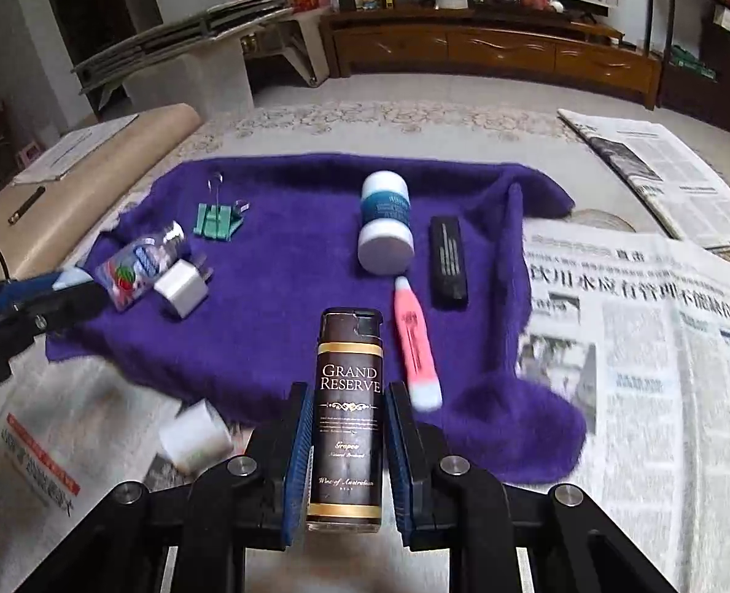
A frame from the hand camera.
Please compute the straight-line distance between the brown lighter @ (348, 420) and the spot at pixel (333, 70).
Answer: about 2.204 metres
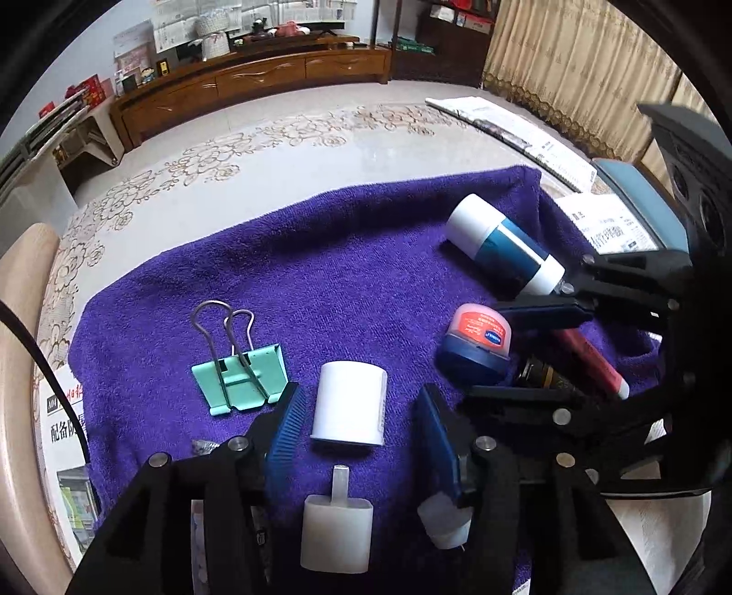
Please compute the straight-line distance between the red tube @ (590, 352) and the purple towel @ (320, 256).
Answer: about 0.181 metres
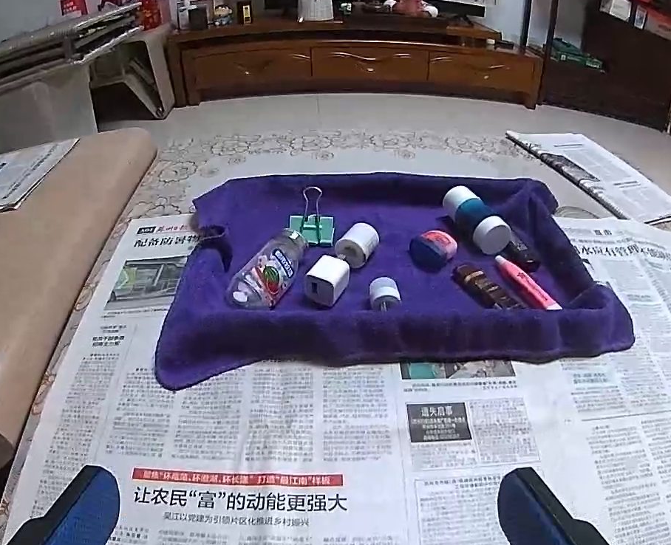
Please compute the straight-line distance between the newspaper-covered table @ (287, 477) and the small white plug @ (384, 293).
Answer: about 0.156 metres
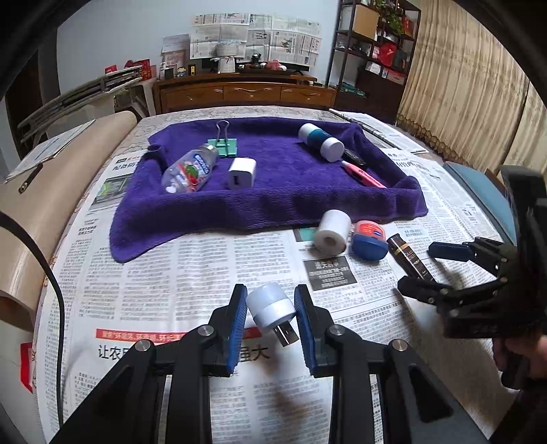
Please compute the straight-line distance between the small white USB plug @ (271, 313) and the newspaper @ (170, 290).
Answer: about 0.091 metres
